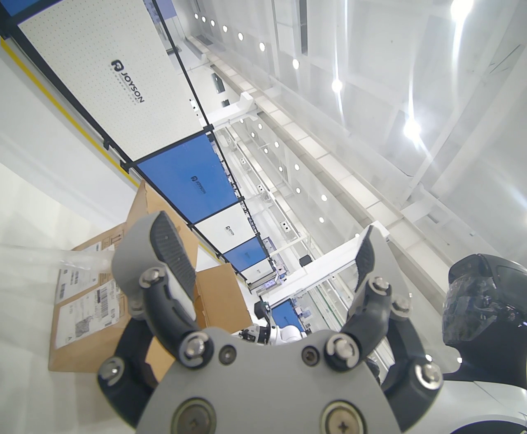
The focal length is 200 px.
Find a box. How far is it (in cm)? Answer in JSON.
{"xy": [79, 347], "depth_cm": 29.1}
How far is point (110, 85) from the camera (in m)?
1.728
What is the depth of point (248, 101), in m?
6.852
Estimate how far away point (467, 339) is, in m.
0.351
